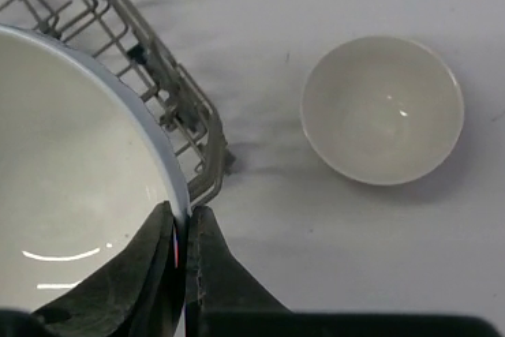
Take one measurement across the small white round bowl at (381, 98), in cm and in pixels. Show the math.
True span ≈ 11.3 cm
Edge pixels: (302, 111), (463, 111)
Span in the image = 463 - 302 = 161 px
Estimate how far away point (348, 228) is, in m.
0.431
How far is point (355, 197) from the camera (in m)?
0.436
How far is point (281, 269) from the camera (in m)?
0.431
